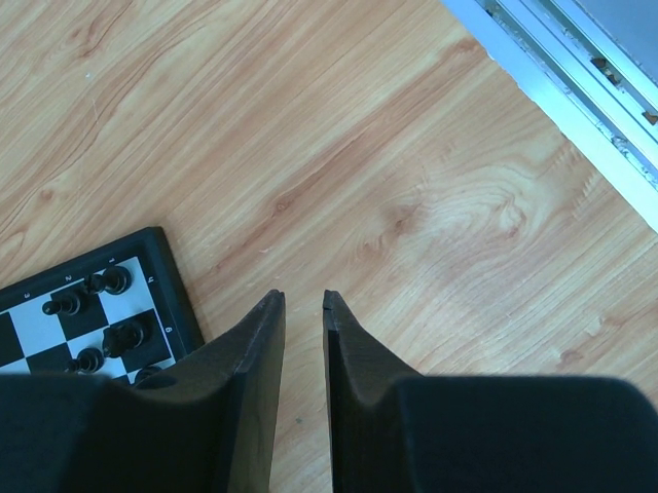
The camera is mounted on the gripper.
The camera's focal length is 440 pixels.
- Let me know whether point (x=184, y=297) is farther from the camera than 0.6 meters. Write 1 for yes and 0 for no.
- 0
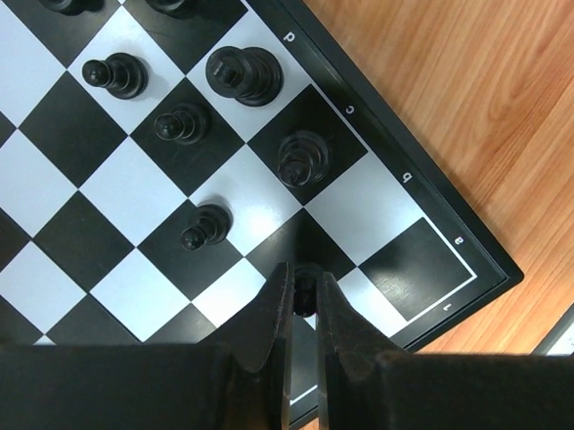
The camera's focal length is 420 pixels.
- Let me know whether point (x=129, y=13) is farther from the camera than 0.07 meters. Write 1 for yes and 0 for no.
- 1
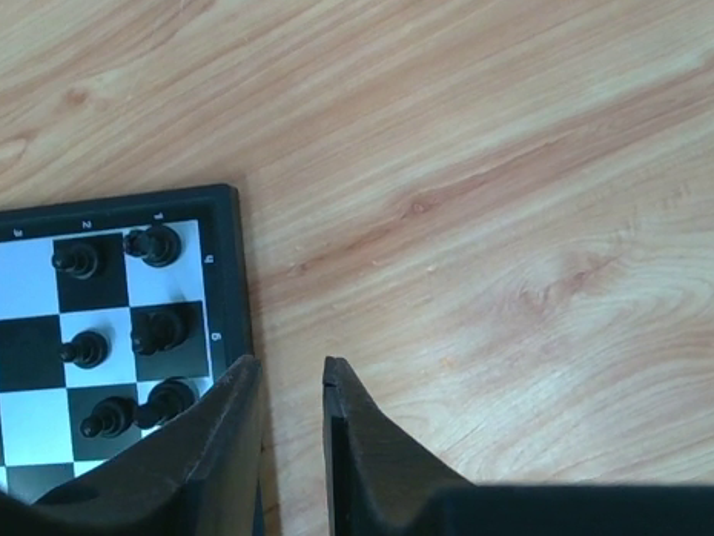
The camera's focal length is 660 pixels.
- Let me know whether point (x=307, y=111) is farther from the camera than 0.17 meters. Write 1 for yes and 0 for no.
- 1
